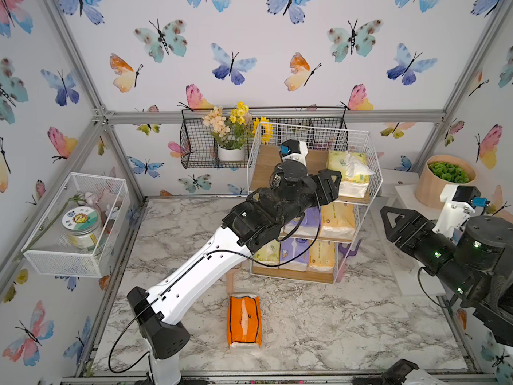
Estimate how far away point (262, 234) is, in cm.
46.3
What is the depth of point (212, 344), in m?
0.841
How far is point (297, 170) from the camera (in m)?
0.465
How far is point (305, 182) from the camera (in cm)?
45.8
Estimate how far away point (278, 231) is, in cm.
49.4
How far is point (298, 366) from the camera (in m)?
0.802
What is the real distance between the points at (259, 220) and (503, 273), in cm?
34.1
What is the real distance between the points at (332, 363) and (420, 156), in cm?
84.6
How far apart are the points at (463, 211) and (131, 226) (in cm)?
115.3
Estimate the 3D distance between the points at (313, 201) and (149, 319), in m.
0.368
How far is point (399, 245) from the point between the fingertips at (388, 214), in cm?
11.0
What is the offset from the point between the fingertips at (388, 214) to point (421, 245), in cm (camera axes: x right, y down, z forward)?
1.0, 5.7, -9.5
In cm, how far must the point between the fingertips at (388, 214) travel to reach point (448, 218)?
11.1
